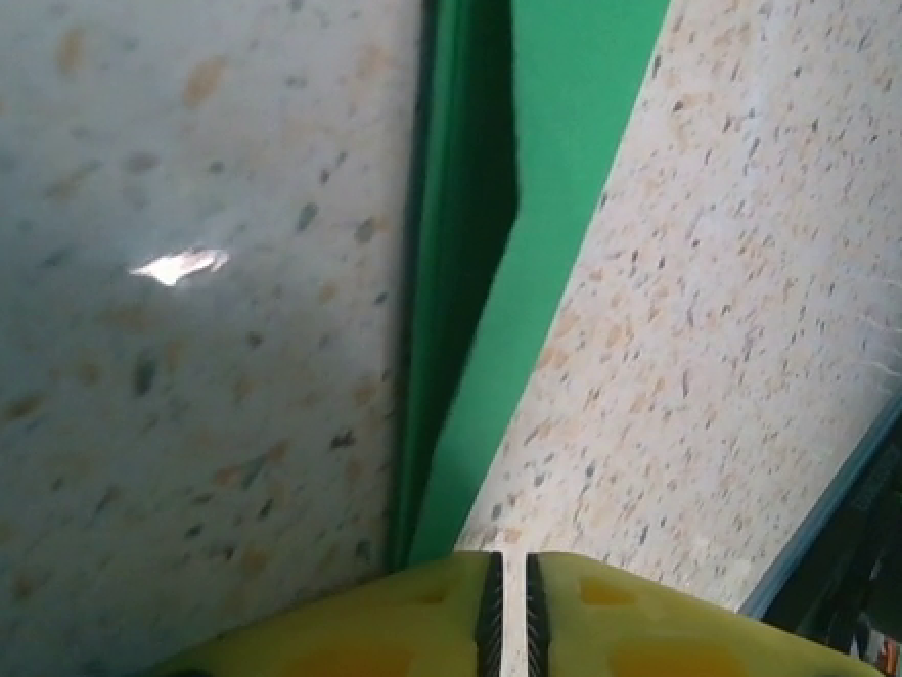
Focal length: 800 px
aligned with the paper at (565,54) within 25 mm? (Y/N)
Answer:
N
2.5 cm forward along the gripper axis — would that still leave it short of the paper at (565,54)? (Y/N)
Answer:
N
